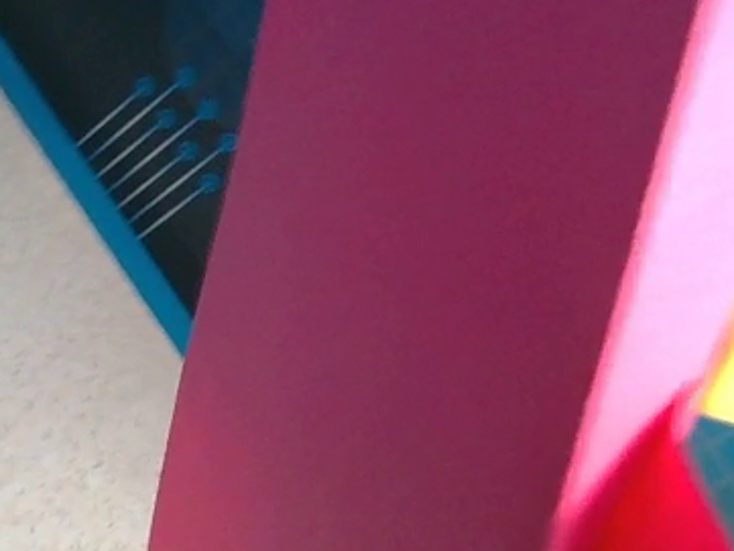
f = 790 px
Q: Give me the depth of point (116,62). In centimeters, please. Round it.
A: 76 centimeters.
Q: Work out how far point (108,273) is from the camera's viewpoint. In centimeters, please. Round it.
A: 69 centimeters.
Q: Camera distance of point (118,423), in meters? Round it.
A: 0.59 meters.
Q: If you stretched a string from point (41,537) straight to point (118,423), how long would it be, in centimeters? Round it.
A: 13 centimeters.
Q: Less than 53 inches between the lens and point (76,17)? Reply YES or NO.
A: YES.
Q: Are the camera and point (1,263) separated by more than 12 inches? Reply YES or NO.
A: YES.
